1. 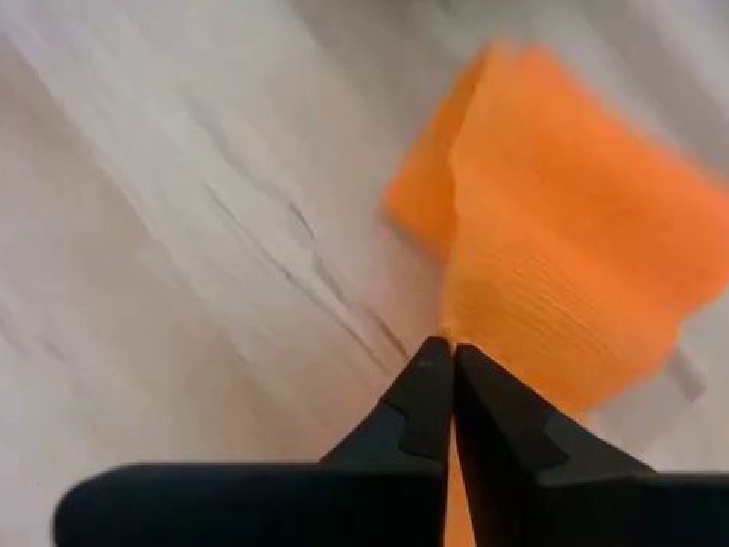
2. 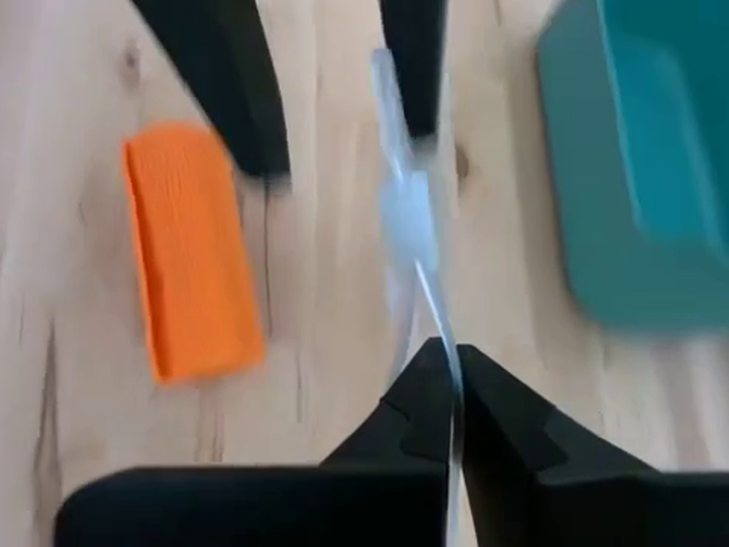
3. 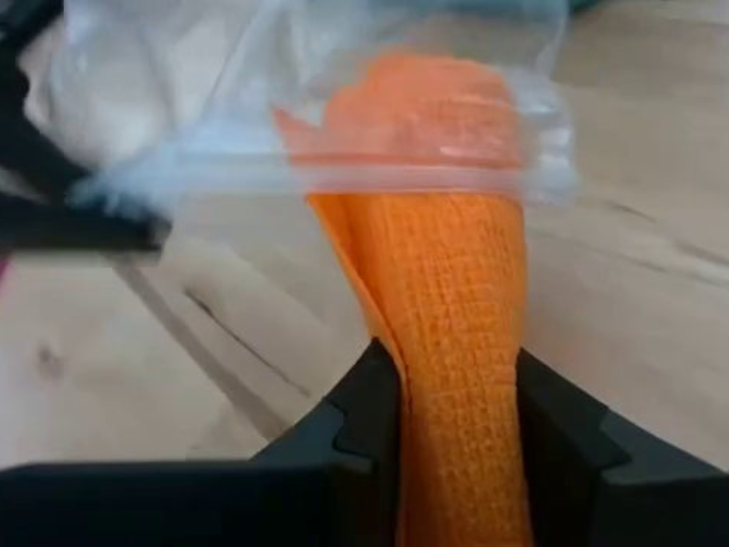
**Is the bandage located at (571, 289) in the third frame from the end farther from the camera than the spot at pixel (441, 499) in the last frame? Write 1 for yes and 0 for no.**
1

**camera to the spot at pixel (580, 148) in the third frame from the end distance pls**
16.5cm

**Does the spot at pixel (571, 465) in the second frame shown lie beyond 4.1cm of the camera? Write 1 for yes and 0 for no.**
1

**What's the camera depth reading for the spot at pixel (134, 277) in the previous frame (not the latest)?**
23.1cm

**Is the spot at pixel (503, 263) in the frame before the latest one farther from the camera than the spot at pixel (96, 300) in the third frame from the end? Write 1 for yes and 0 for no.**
1

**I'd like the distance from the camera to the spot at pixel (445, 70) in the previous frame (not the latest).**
31.6cm

